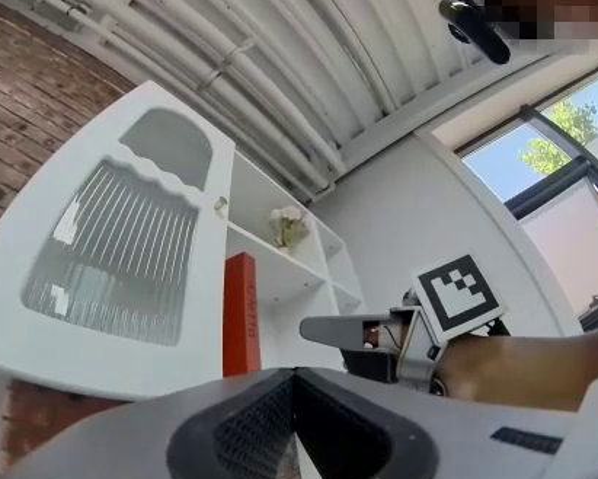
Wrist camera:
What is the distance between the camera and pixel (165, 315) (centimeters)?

Looks like 24.6 cm.

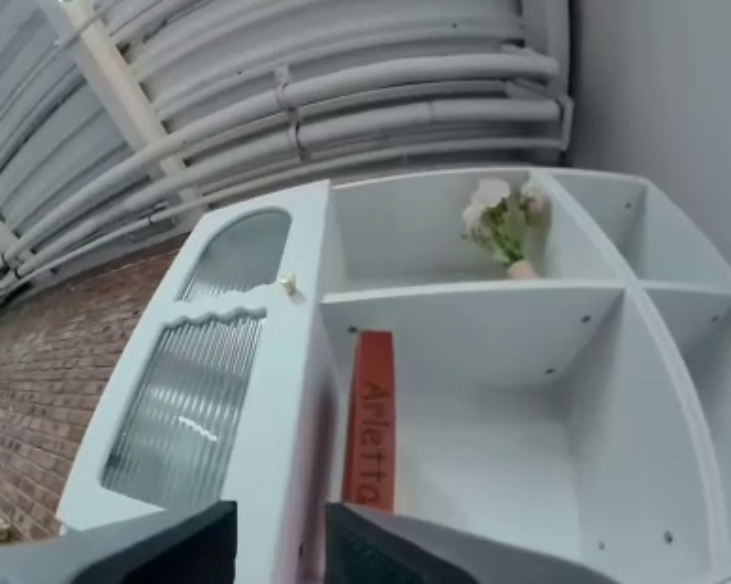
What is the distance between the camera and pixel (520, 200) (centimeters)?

Looks like 53.8 cm.

